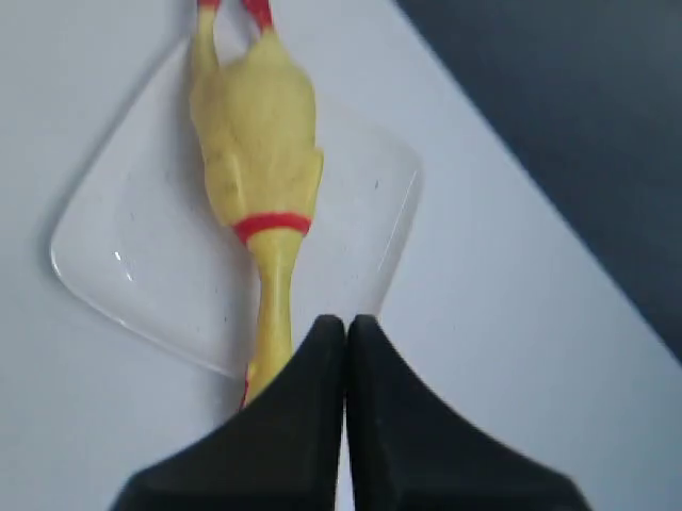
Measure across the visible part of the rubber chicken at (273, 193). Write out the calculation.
Physical size ≈ 7.4 cm
Edges: (211, 205), (320, 185)
Size in the image = √((320 − 211)² + (205 − 185)²) = 111 px
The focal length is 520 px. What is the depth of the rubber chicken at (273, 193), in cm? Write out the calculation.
Distance from the camera = focal length × physical size / size in the image = 520 × 7.4 / 111 = 34.7 cm
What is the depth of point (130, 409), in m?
0.359
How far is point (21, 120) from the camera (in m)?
0.377
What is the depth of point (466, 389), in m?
0.437
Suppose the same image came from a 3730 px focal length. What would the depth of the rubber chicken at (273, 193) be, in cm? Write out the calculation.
Distance from the camera = focal length × physical size / size in the image = 3730 × 7.4 / 111 = 248.7 cm
